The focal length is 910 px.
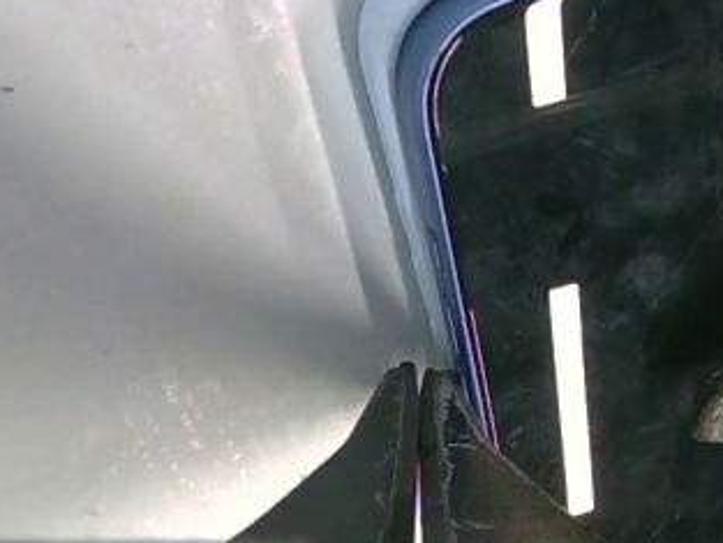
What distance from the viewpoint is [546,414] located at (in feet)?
0.467

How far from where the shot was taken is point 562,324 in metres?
0.133

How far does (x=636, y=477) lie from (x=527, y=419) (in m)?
0.033

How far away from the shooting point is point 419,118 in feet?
0.353

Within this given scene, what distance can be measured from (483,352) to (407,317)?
0.067 feet

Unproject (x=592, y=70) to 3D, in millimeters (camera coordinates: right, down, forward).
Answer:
(29, -25, 111)

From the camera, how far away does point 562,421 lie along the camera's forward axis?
0.144 metres

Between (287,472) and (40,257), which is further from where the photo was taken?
(287,472)

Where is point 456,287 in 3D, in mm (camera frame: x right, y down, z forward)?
(13, 2, 123)

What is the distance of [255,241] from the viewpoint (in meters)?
0.126

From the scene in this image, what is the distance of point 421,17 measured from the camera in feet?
0.348

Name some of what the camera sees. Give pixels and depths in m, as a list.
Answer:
- phone (652, 229): 0.129 m

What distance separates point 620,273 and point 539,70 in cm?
3.8

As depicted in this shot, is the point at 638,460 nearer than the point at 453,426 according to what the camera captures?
No

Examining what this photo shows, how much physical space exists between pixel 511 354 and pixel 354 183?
0.112ft

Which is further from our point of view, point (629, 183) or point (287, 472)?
point (287, 472)

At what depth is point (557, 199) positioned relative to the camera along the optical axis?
4.73 inches

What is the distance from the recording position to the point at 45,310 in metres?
0.117
